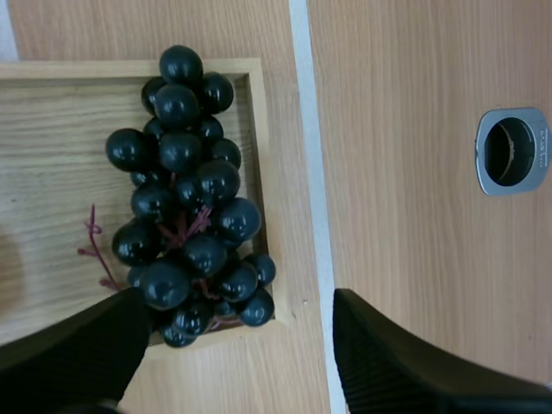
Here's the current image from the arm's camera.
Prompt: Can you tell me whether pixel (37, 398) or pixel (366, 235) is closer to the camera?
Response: The nearer one is pixel (37, 398).

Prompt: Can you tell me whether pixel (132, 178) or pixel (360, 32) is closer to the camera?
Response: The nearer one is pixel (132, 178).

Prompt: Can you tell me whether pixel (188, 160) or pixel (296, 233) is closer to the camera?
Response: The nearer one is pixel (188, 160).

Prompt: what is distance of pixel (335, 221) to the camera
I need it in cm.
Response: It's about 23.5 cm away.

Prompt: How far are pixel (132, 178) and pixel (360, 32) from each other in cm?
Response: About 17.6 cm.

